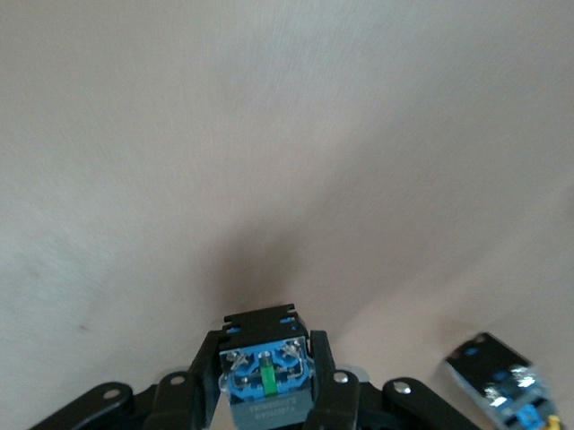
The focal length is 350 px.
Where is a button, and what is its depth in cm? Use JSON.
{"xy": [265, 376], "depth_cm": 13.0}
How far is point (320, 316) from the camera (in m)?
0.181
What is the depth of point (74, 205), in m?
0.153
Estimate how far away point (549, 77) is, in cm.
17.6
